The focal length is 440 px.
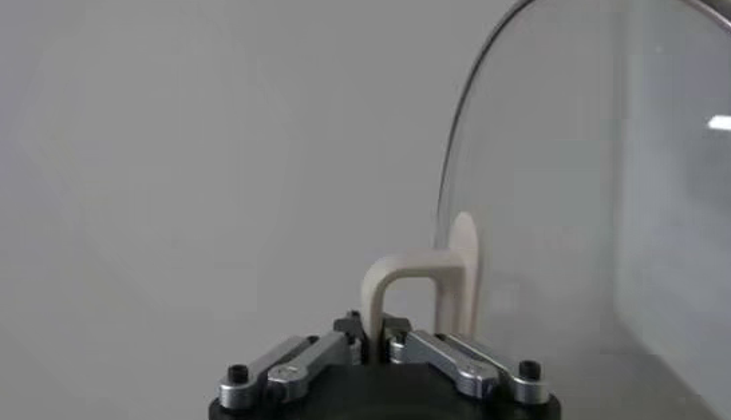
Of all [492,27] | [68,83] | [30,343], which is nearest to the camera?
[492,27]

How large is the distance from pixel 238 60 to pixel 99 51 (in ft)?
0.598

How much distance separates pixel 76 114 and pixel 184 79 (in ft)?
0.521

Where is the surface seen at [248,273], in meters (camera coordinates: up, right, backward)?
(-0.089, -0.164, -0.606)

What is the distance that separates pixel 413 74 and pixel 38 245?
580 millimetres

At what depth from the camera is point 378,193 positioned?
0.562m

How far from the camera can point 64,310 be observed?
2.125 feet

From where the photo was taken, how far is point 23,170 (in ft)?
1.925

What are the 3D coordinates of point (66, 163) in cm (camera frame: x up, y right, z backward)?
(6.3, -40.9, -58.1)

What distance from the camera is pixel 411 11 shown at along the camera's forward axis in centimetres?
50.6

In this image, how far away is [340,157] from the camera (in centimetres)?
55.4

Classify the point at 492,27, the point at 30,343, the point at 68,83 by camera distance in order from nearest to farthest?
the point at 492,27
the point at 68,83
the point at 30,343

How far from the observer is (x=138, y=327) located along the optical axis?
0.645 meters

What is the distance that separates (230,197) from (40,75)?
0.292 metres

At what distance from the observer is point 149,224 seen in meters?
0.599

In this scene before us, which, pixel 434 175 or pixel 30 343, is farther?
pixel 30 343

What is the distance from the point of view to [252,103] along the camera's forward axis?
1.790ft

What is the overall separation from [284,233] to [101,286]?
30.0 cm

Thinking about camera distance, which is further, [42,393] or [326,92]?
[42,393]

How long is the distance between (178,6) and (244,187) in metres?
0.232

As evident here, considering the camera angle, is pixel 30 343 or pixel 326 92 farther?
pixel 30 343

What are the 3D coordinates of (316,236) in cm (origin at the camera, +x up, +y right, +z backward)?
(-3.5, -6.6, -58.3)

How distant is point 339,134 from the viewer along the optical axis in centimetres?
54.7
